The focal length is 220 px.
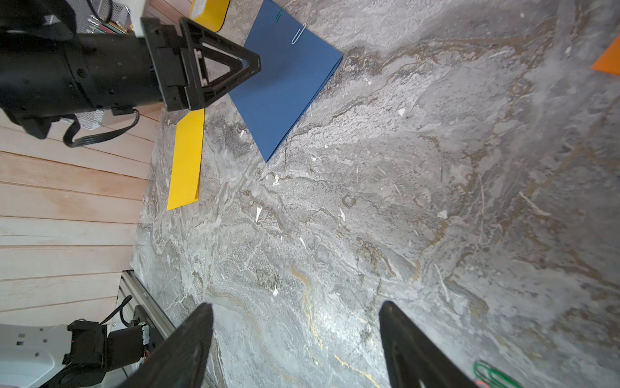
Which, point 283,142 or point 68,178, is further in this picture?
point 68,178

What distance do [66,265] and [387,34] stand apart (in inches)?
34.49

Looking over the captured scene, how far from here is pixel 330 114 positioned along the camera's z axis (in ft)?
0.795

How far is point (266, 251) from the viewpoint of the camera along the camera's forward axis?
27.5 centimetres

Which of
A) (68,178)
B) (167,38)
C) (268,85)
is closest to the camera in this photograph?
(167,38)

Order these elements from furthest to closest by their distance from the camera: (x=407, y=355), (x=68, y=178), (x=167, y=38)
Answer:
(x=68, y=178), (x=167, y=38), (x=407, y=355)

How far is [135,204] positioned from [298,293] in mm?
680

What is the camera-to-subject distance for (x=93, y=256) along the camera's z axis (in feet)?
2.051

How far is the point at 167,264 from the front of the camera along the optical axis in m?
0.473

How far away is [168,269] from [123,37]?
0.414 metres

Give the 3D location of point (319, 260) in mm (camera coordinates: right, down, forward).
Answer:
(22, 66, 222)

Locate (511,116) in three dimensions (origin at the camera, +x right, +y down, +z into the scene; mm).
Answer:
(141, -46, 143)

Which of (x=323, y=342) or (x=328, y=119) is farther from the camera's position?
(x=328, y=119)

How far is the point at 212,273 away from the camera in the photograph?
35.0cm

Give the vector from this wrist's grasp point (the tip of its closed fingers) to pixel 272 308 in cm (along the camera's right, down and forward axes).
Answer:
(-3.0, 7.8, 15.9)

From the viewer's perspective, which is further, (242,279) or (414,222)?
(242,279)

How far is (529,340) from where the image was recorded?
0.123 m

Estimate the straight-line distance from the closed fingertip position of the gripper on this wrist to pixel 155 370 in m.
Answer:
0.053

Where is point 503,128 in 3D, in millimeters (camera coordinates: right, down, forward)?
(138, -39, 144)

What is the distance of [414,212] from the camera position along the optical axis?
0.172 metres

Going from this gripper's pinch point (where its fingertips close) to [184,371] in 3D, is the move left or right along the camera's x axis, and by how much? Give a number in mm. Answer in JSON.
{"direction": "left", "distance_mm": 39}

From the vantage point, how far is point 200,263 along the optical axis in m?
0.380

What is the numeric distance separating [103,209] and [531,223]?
2.824 feet

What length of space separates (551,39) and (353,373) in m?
0.263

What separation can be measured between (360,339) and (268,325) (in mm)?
116

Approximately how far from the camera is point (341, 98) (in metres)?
0.236

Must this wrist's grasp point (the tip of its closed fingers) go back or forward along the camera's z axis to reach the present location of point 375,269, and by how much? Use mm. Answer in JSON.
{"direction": "forward", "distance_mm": 89}
